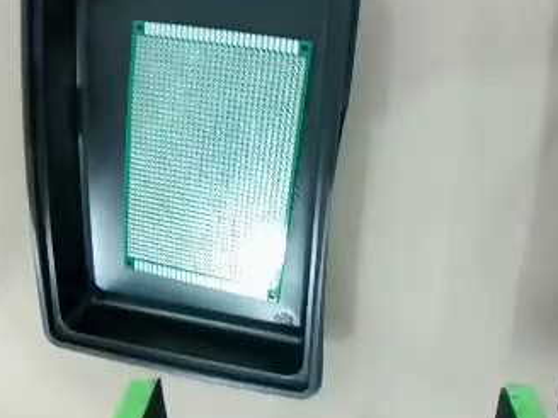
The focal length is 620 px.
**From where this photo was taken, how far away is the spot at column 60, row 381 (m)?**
0.338 metres

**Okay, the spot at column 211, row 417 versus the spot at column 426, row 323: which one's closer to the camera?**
The spot at column 426, row 323

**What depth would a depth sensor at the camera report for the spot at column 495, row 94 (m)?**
0.226 metres

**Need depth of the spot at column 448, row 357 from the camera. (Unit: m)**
0.269 metres

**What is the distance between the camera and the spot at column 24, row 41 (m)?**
0.233 metres

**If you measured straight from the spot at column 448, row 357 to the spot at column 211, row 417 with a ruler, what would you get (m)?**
0.132 metres

